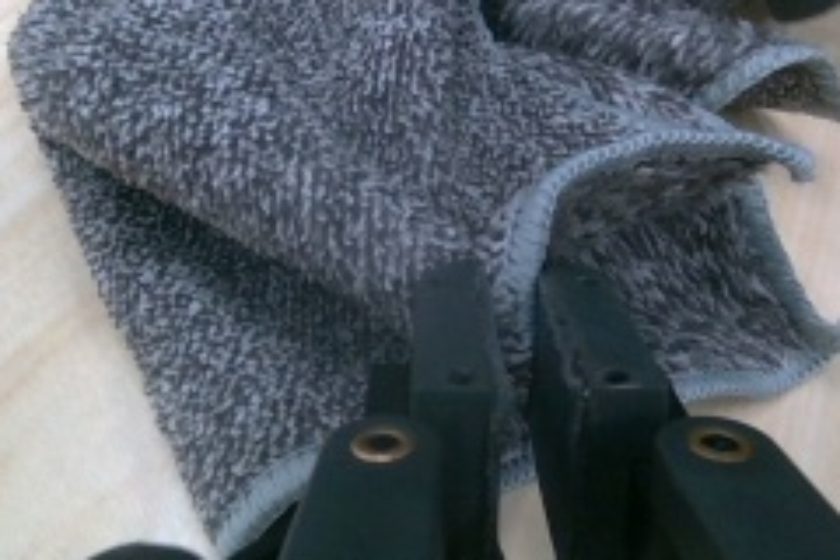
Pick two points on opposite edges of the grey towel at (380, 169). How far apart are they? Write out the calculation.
Real size ≈ 14.0 cm
Endpoints: (89, 255), (804, 46)
Size in the image = √((804 − 89)² + (255 − 46)²) = 745 px
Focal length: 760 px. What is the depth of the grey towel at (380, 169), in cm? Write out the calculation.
Depth = focal length × real size ÷ size in the image = 760 × 14.0 ÷ 745 = 14.3 cm
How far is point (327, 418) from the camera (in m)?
0.102
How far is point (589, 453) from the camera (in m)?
0.076
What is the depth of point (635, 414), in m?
0.075
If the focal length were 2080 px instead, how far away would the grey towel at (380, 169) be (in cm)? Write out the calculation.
Depth = focal length × real size ÷ size in the image = 2080 × 14.0 ÷ 745 = 39.1 cm
